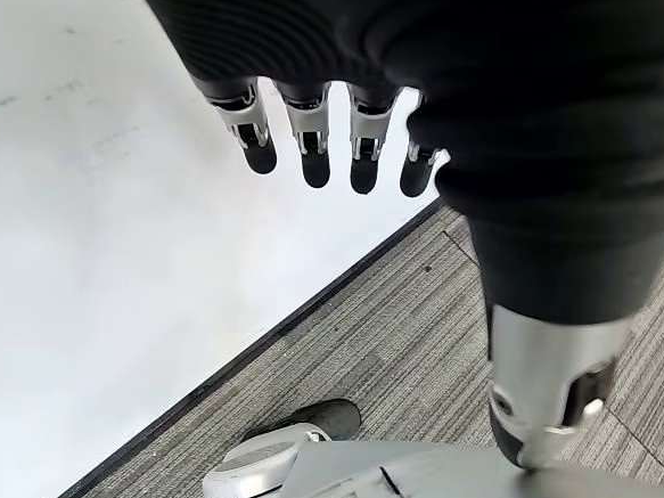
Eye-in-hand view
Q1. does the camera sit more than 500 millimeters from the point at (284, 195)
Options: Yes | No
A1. No

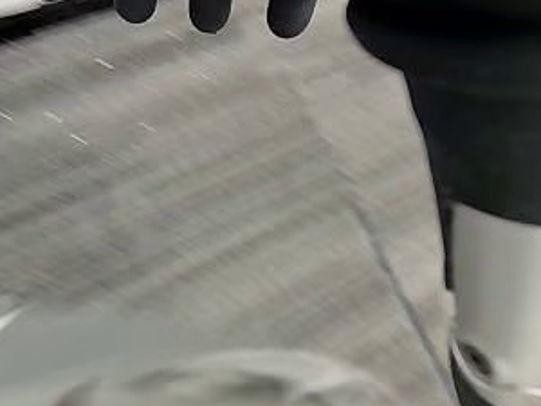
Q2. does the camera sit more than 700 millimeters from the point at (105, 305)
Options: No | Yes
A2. No

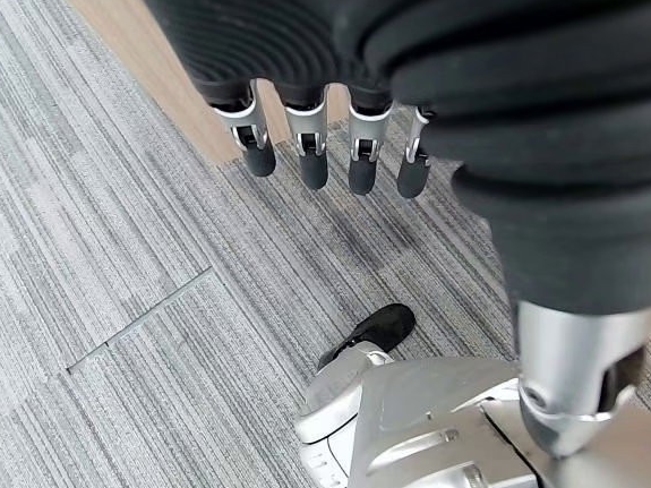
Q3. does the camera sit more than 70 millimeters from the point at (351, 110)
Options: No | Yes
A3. Yes

